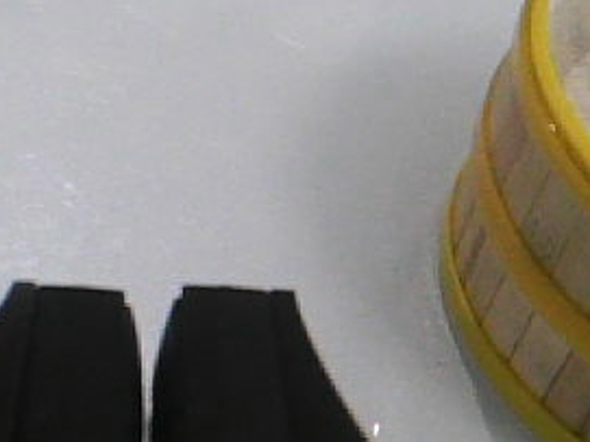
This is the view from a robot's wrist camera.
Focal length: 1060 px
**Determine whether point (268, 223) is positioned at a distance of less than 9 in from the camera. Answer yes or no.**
no

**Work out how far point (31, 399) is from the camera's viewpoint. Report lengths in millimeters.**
around 93 mm

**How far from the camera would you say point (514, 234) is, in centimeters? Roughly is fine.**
around 39 cm

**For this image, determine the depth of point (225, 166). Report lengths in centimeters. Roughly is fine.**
around 49 cm

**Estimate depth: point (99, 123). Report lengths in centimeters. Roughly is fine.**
around 50 cm

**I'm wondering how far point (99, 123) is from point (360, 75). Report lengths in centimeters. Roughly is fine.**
around 14 cm

